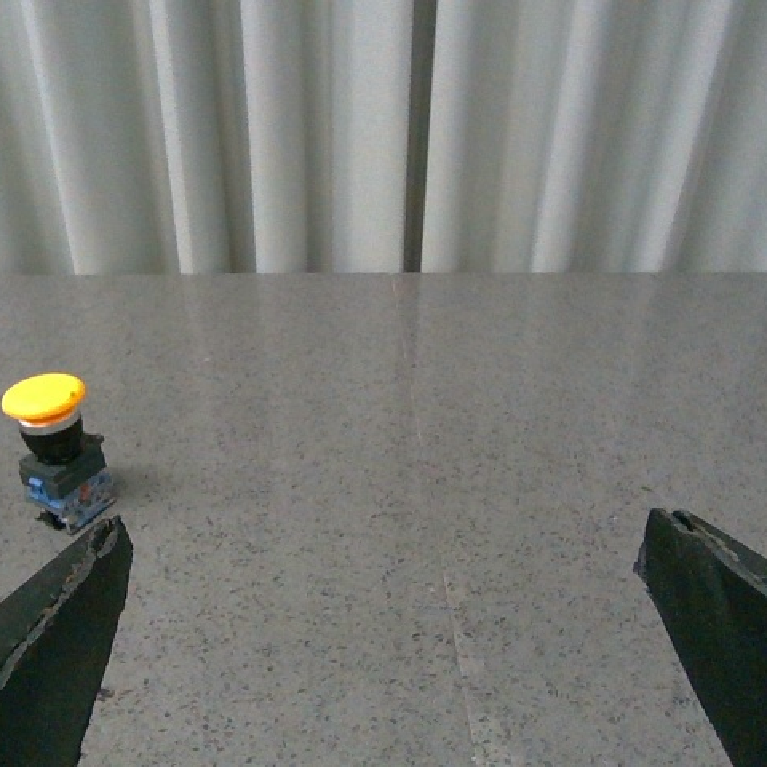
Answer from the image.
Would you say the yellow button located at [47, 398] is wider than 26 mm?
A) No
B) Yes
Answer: B)
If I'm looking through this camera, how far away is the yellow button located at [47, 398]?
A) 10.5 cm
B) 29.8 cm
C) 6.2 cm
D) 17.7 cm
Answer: B)
